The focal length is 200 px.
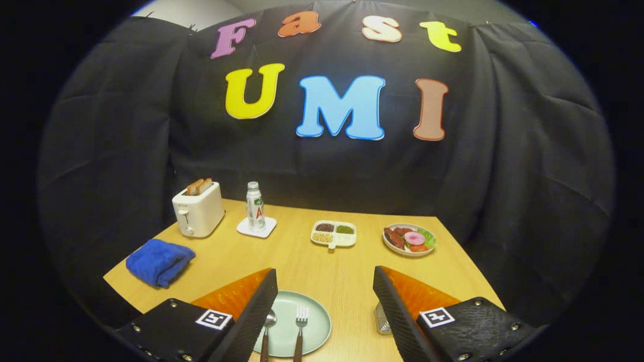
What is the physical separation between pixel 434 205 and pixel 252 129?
933mm

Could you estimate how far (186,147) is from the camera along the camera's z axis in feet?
3.08

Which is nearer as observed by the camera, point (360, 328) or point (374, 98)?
point (360, 328)

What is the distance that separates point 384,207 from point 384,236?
249mm

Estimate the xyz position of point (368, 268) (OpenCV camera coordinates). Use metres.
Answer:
(0.132, 0.286, 0.505)

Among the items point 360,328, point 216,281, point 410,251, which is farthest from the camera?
point 410,251

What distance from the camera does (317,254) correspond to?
1.905ft

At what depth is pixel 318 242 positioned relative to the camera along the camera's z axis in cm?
62.4

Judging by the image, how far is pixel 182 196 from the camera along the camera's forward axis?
59.0cm

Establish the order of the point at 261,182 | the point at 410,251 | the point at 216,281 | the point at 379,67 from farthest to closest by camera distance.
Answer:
the point at 261,182
the point at 379,67
the point at 410,251
the point at 216,281

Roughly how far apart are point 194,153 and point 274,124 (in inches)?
20.62

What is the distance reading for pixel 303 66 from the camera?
2.394 feet

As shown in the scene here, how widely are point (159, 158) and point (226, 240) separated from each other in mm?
857

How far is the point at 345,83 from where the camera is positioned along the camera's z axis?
0.73 m

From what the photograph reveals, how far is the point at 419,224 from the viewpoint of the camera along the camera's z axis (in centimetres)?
77.4

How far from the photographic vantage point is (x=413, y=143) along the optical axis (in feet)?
2.49

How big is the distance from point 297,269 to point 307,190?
17.84 inches

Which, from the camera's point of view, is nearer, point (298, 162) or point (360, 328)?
point (360, 328)

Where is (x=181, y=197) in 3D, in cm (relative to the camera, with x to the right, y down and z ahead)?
(-50.2, 5.9, 58.4)

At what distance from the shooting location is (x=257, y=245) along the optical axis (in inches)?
24.05

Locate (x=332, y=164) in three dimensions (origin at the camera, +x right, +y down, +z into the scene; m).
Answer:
(0.046, -0.083, 0.836)

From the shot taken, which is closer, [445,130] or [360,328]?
[360,328]

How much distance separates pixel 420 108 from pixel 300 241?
0.76 m
